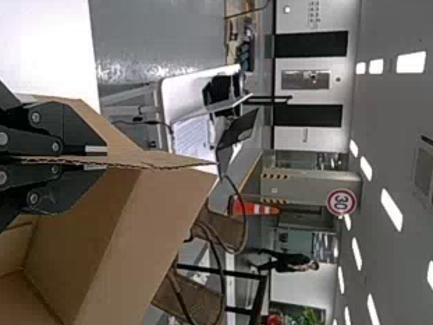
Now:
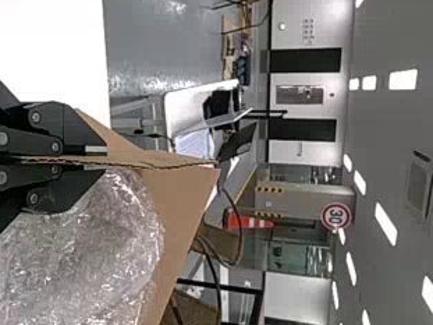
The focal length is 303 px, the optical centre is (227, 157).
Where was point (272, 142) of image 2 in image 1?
[277, 129]
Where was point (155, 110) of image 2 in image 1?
[156, 97]
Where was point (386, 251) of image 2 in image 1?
[391, 237]
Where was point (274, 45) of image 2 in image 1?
[279, 29]
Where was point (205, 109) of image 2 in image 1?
[205, 95]
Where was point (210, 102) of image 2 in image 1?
[210, 88]
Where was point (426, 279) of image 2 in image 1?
[432, 264]
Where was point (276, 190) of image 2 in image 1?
[281, 176]
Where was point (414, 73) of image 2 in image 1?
[422, 55]
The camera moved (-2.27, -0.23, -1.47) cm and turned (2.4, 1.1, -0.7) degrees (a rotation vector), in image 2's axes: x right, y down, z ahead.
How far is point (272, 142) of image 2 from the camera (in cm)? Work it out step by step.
Same point in image 1: (277, 129)
Lens distortion: small
With the camera's turn undone = (277, 129) rotated by (-2.4, -1.1, 0.7) degrees = (271, 142)
Shift in x = 271 − 272 = -1 px, too small to triangulate
Estimated depth ≈ 988.4 cm
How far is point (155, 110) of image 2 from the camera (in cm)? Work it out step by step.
Same point in image 1: (156, 97)
Lens distortion: small
With the camera's turn undone = (156, 97) rotated by (-2.4, -1.1, 0.7) degrees = (151, 109)
Shift in x = 151 − 155 = -4 px, too small to triangulate
Estimated depth ≈ 215.9 cm
